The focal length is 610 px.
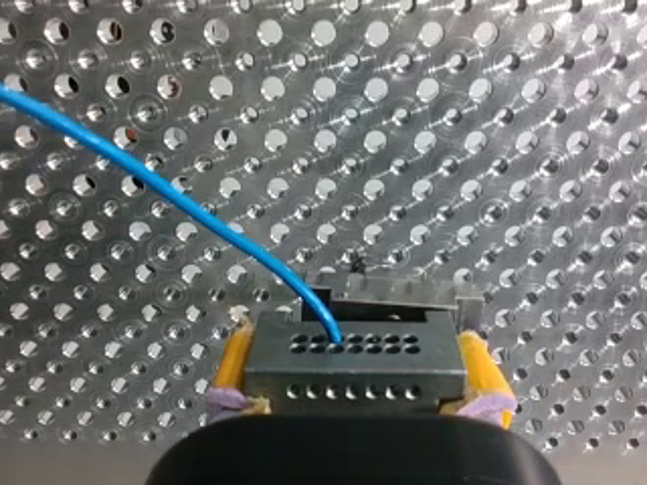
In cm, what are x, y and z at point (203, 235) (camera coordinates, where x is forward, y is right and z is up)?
(25.9, -5.1, 0.3)

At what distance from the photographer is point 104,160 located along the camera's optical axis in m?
0.251

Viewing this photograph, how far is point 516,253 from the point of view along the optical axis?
0.828 ft

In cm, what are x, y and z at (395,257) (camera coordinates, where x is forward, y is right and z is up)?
(25.7, 3.0, -0.6)

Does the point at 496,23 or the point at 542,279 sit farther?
the point at 542,279

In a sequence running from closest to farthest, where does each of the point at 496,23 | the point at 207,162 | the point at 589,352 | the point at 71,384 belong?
the point at 496,23, the point at 207,162, the point at 589,352, the point at 71,384

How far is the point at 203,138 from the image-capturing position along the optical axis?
24.3 centimetres

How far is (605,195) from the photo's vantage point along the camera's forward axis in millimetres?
240

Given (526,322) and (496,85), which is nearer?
(496,85)

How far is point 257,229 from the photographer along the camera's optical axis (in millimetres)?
256

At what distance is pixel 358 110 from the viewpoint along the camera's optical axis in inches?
9.23

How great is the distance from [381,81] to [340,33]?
23 millimetres

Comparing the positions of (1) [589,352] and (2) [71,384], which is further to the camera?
(2) [71,384]

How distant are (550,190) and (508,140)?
0.091ft

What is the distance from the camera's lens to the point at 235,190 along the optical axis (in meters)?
0.250

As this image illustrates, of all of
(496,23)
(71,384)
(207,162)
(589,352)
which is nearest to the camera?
(496,23)

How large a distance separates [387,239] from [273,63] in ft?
0.272

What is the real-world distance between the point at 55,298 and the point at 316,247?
11.9 cm

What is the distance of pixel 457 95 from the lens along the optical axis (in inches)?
9.05

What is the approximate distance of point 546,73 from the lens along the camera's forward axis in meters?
0.225

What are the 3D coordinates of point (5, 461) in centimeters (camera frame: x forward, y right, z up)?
(31.3, -16.1, -11.1)

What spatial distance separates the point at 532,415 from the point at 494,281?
7.4 cm
